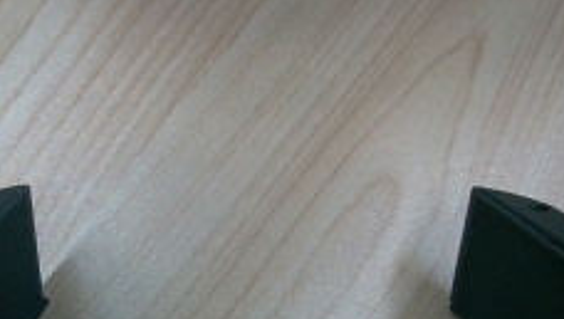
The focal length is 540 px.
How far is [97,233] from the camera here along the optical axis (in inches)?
4.00

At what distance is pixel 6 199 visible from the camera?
0.258 ft

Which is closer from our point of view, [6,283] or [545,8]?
[6,283]

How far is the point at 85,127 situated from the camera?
114 mm

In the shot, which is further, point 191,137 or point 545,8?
point 545,8

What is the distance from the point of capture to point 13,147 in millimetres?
109

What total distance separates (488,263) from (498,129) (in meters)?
0.049

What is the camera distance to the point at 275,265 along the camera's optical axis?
103mm

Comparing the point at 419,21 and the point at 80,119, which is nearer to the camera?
the point at 80,119

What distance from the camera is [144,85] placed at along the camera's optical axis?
122 mm

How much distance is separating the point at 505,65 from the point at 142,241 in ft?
0.312

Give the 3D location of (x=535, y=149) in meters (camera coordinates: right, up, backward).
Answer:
(0.054, 0.002, -0.126)

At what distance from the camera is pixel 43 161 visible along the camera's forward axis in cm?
10.8

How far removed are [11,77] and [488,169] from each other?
0.108 metres

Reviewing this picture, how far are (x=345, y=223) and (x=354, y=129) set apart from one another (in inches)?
0.92

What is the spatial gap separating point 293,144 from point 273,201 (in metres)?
0.015

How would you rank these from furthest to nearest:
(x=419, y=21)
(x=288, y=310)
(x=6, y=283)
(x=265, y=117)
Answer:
1. (x=419, y=21)
2. (x=265, y=117)
3. (x=288, y=310)
4. (x=6, y=283)

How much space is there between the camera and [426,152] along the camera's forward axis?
12.2cm

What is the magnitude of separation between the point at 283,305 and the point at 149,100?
0.055 meters

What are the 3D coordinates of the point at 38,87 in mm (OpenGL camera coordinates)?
(-56, 17, -118)

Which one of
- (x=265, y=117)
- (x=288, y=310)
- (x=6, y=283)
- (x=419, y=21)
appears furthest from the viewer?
(x=419, y=21)

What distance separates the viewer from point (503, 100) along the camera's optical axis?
0.132 metres

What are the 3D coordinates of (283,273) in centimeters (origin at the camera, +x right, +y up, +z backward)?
(0.0, -2.2, -10.3)
